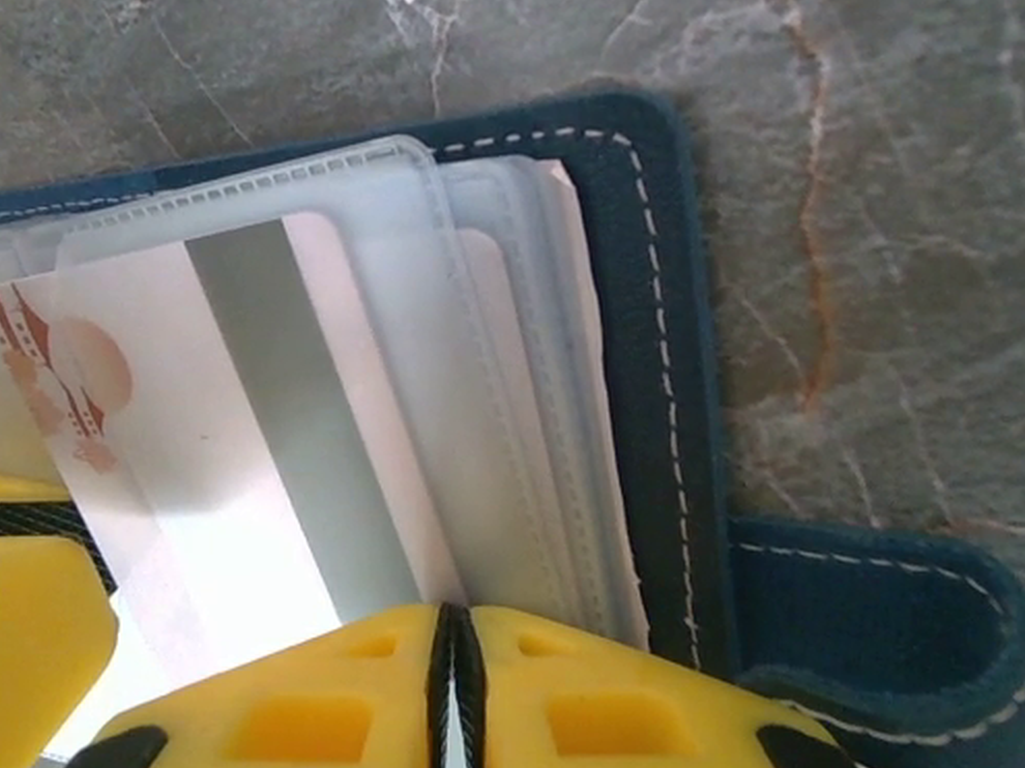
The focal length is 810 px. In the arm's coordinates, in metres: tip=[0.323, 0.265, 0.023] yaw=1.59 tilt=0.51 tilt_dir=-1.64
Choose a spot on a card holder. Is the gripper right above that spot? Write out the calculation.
Card holder: pixel (893, 634)
Going straight down, the gripper lands at: (461, 637)
Error right in the picture ≈ 0.042 m
Error up in the picture ≈ 0.013 m
Picture right, in the arm's axes = (cos(yaw), sin(yaw)) = (cos(1.59), sin(1.59)) = (-0.019, 1.000)
Picture up, in the arm's axes = (-sin(yaw), cos(yaw)) = (-1.000, -0.019)
Move = error right * picture right + error up * picture up = 0.042 * (-0.019, 1.000) + 0.013 * (-1.000, -0.019) = (-0.014, 0.042) m
Goal = tip + move = (0.323, 0.265) + (-0.014, 0.042) = (0.309, 0.307) m
Distance to move = sqrt((-0.014)^2 + 0.042^2) = 0.044 m
Lined up (within 0.02 m)? 0.044 >= 0.02, so no
